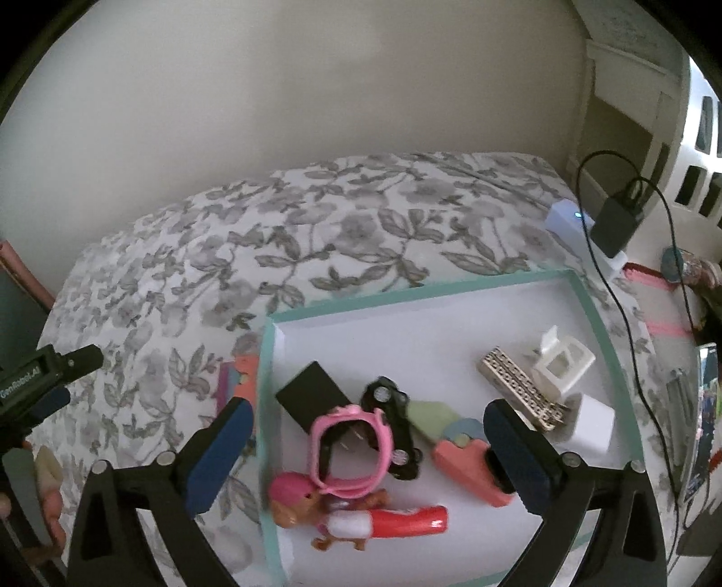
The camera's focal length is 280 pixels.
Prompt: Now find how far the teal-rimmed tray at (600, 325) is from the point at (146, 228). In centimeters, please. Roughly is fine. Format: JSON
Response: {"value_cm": 75}

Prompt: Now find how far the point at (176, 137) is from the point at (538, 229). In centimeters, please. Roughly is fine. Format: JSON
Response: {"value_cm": 64}

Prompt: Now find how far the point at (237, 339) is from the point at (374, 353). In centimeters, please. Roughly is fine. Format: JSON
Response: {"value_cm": 14}

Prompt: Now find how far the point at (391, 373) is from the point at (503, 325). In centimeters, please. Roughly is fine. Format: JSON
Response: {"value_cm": 11}

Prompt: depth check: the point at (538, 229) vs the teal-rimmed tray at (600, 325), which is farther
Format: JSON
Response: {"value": "point at (538, 229)"}

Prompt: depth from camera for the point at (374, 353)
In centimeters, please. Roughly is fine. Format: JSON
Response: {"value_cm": 23}

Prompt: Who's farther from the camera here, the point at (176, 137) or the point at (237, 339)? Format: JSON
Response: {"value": "point at (176, 137)"}

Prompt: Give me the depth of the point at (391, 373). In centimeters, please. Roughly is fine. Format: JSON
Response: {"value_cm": 21}

